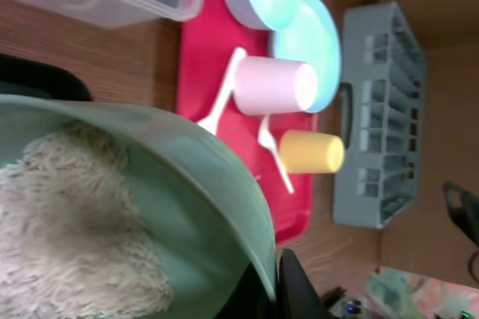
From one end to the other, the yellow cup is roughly 10.0 cm.
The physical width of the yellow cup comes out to 6.2 cm.
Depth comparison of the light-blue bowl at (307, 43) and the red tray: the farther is the light-blue bowl.
